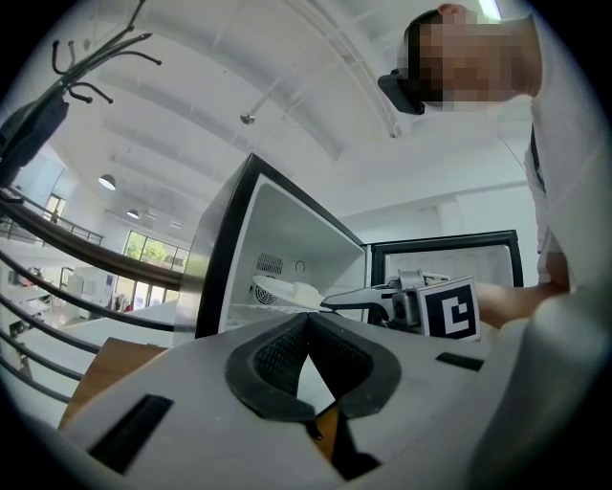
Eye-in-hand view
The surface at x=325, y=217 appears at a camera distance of 0.34 meters.
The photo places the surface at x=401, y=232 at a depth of 3.59 meters.
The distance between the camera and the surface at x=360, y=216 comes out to 2.80 meters.
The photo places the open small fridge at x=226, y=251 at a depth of 0.16 meters.
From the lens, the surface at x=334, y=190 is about 3.20 meters away.
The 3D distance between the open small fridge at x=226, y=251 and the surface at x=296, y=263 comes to 0.36 meters.
